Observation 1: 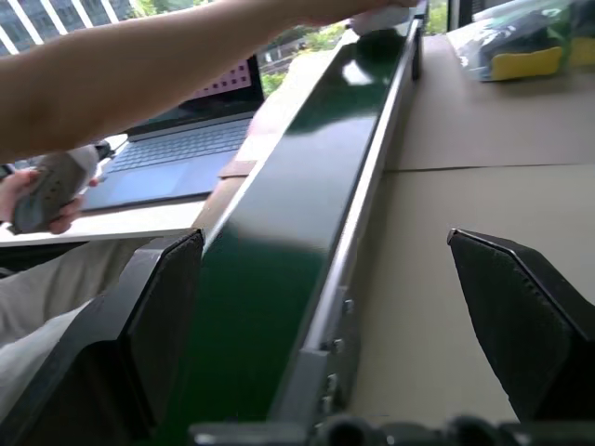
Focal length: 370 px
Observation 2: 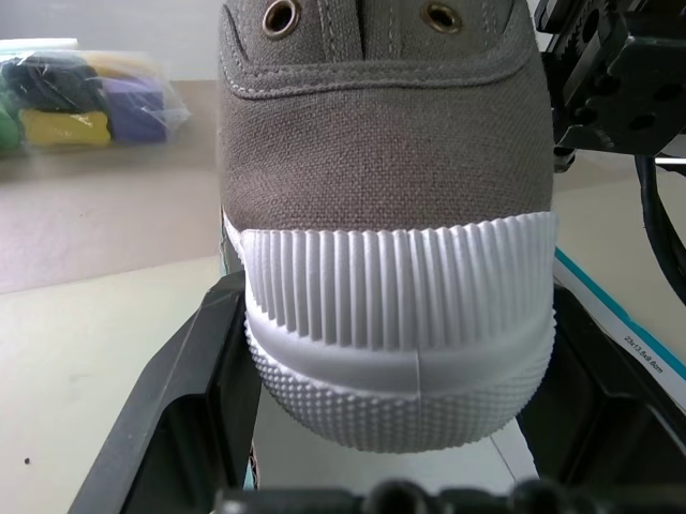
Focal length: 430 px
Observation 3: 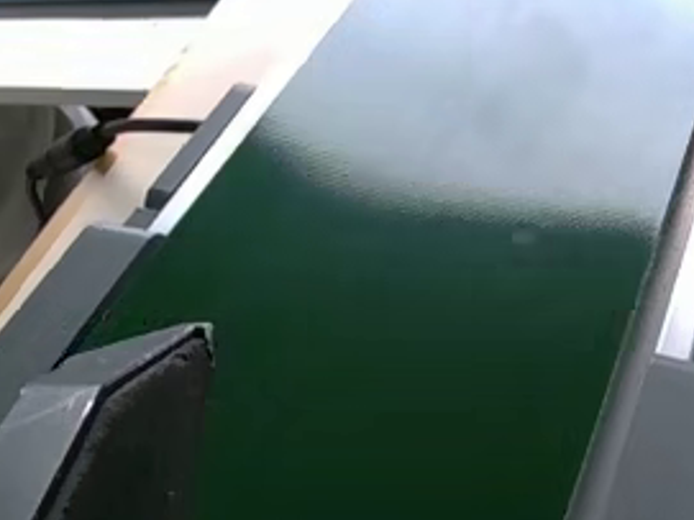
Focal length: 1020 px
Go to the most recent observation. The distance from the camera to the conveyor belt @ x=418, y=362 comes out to 15.0 cm.
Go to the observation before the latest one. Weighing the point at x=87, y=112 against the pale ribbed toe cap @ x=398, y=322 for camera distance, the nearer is the pale ribbed toe cap @ x=398, y=322.
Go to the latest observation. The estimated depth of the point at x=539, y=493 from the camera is 13.0 cm.
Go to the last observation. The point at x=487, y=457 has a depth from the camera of 13.6 cm.
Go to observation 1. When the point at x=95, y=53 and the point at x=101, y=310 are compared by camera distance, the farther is the point at x=95, y=53.
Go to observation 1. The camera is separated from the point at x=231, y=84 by 66.8 cm.
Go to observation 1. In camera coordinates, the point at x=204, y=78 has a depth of 32.6 cm.
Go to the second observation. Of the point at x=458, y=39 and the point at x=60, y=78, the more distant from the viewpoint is the point at x=60, y=78.
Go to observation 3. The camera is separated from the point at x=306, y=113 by 19.5 cm.
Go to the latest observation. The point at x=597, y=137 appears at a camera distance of 17.7 cm.
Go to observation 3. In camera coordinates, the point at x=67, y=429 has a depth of 7.6 cm.
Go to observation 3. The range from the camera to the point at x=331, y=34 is 20.8 cm.
